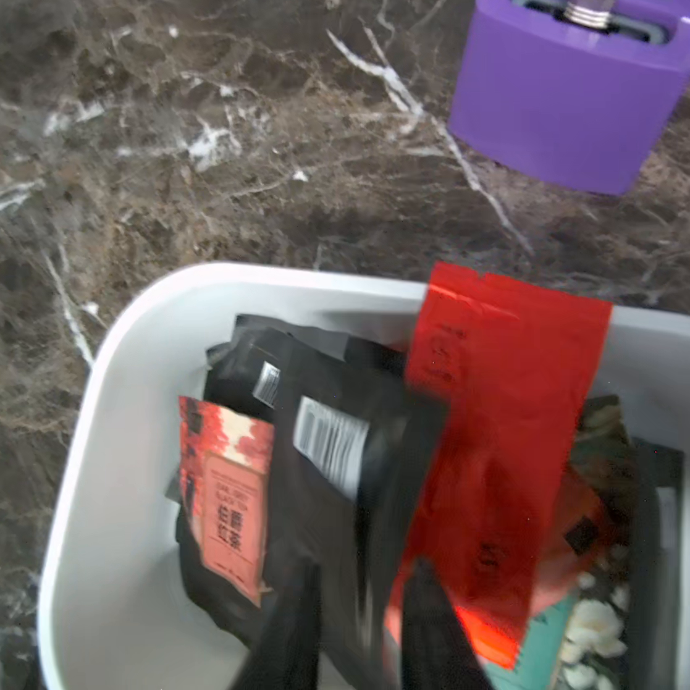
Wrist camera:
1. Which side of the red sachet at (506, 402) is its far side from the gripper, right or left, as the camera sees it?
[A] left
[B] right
B
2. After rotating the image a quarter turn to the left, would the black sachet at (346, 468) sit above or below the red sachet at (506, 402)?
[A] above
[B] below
B
